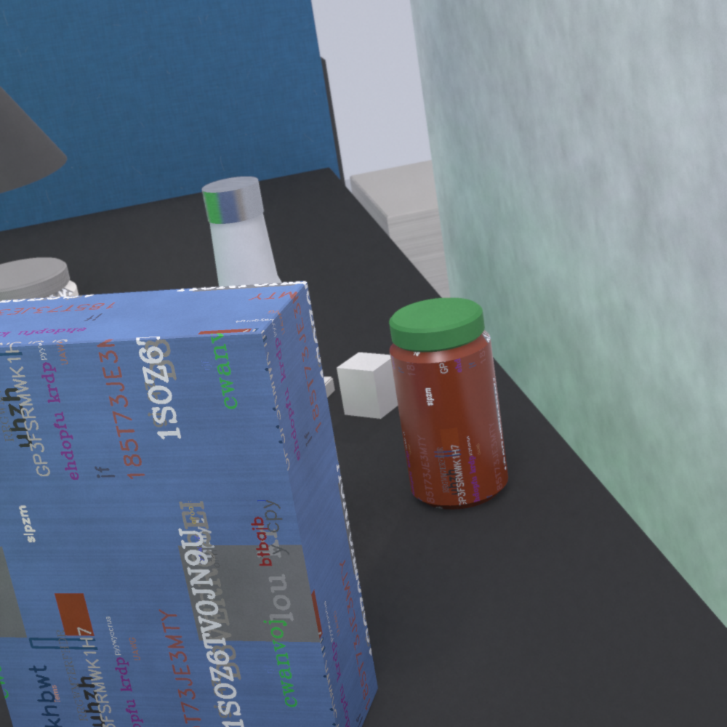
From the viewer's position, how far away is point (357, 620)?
667 millimetres

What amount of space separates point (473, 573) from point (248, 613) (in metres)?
0.20

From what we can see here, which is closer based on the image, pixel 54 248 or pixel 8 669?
pixel 8 669

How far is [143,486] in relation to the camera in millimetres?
607

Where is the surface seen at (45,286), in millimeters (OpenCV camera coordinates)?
(-239, -58, 1057)

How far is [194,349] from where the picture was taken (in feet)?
1.88

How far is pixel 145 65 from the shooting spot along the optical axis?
1.70 m

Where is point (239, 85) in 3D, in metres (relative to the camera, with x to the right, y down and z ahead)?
(-0.153, -0.343, 1.733)

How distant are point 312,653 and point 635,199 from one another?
0.60m

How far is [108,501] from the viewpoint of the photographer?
61.5cm

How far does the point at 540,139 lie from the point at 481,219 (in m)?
0.31

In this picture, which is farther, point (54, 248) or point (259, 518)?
point (54, 248)

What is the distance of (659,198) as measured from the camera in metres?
1.05

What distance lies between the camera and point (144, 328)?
0.59 meters

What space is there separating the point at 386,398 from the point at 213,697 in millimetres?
401

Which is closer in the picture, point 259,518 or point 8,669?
point 259,518

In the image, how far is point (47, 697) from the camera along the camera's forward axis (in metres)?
0.67
